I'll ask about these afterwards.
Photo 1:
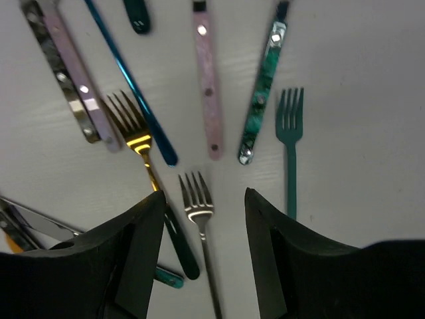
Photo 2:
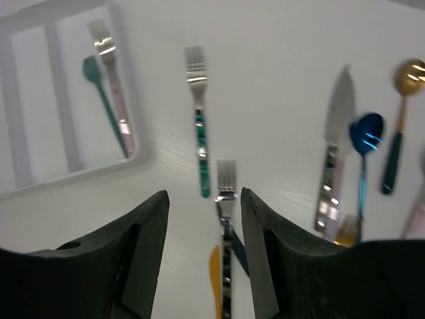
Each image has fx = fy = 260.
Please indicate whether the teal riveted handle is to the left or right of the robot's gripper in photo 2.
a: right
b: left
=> a
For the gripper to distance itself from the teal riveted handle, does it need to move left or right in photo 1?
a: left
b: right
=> b
